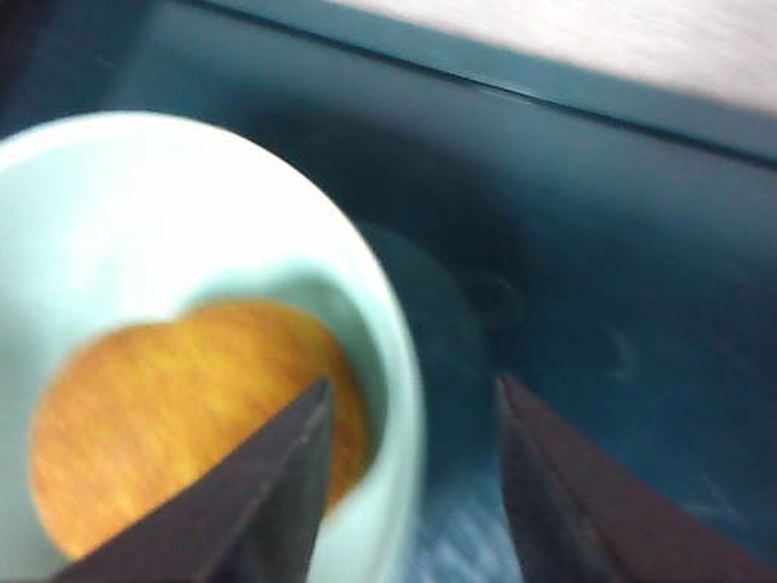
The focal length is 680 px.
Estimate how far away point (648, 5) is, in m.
0.173
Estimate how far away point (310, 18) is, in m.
0.186
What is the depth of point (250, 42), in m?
0.191
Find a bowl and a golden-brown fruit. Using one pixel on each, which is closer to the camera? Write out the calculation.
Bowl: pixel (92, 223), depth: about 15.4 cm
Golden-brown fruit: pixel (149, 404), depth: about 13.0 cm
Depths: 13.0 < 15.4
Answer: golden-brown fruit
